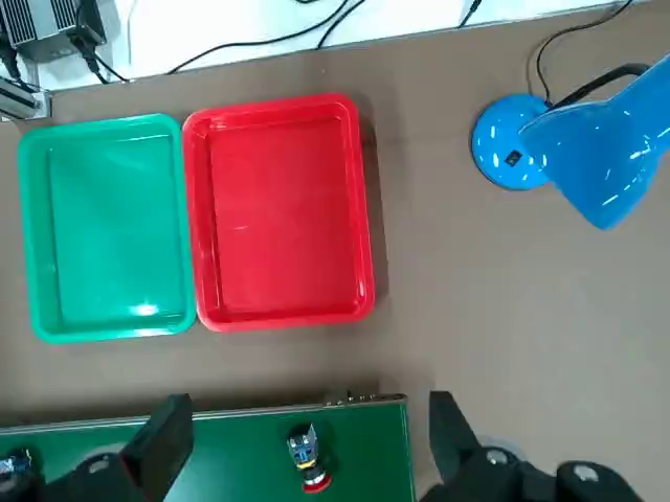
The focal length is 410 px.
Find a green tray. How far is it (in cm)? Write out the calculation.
Pixel: (103, 194)
Opposite edges: (97, 122), (114, 338)
Apparent size = sqrt((114 - 97)^2 + (338 - 122)^2) = 217 px
True size ≈ 32.9 cm
Depth = focal length * true size / apparent size = 410 * 32.9 / 217 = 62.2 cm
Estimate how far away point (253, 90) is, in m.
0.627
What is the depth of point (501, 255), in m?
0.599
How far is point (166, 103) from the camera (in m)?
0.636
